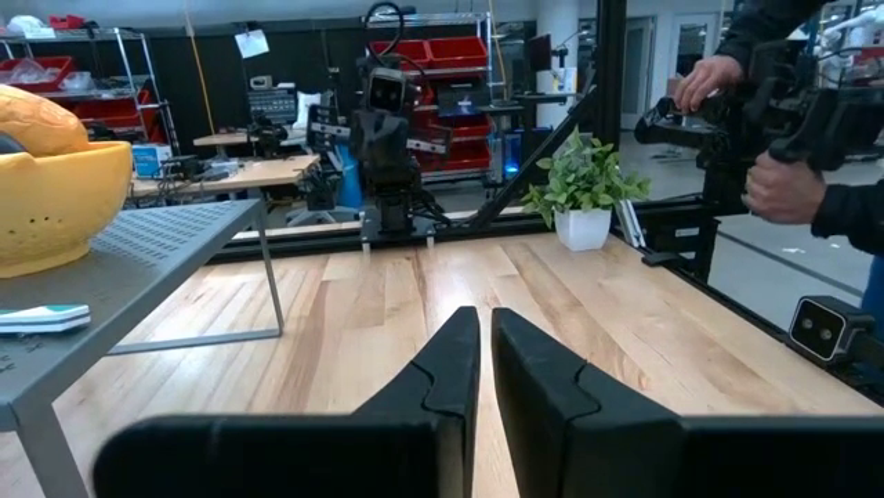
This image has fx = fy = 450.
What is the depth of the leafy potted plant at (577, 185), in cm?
65.4
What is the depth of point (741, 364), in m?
0.399
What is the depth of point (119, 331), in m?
0.213
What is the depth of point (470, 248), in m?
0.732
